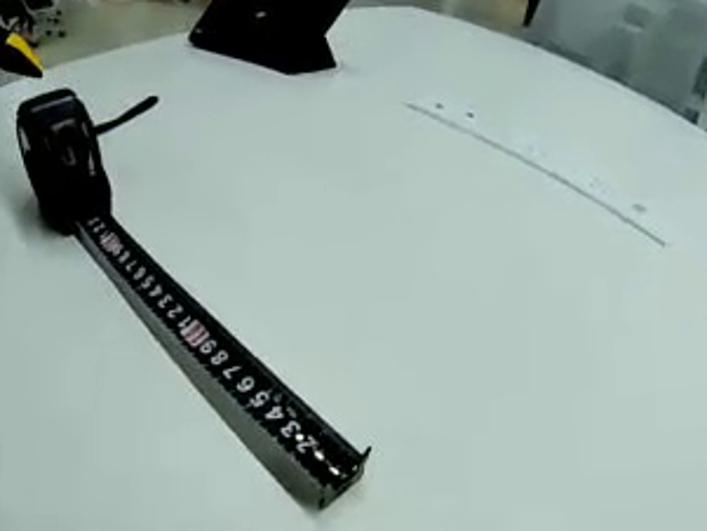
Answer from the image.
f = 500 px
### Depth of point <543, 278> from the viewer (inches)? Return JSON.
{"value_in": 12.1}

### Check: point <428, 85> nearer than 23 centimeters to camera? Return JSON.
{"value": false}

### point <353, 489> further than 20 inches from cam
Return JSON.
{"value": false}

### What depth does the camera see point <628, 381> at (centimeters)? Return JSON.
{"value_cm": 25.0}

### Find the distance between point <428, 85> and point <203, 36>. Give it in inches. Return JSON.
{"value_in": 14.0}

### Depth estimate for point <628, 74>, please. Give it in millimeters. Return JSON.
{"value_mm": 1060}

